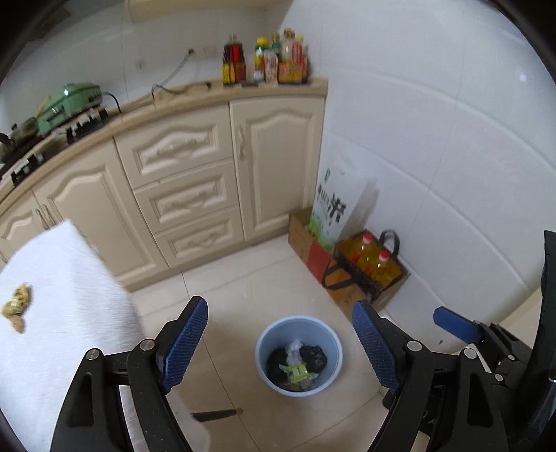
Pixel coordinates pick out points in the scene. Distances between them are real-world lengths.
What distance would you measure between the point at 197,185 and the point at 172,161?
15.1cm

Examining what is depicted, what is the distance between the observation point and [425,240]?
60.3cm

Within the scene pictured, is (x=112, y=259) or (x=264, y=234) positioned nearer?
(x=112, y=259)

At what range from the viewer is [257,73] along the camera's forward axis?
28.36 inches

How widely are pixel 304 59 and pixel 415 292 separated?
3.434ft

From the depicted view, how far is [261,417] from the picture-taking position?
57.6 centimetres

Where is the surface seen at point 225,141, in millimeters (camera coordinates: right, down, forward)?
(-188, -371, 738)

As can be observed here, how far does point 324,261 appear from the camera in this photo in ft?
2.991

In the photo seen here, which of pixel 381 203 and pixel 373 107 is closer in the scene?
pixel 373 107

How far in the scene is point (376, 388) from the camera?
633 mm

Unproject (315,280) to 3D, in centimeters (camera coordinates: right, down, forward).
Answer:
(19.2, 19.4, 102.1)

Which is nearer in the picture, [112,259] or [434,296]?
[434,296]

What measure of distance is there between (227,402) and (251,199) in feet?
2.836

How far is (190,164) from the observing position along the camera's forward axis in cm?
73.1

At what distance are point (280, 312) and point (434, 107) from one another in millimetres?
943

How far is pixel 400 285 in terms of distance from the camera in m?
0.762

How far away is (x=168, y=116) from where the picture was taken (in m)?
0.567
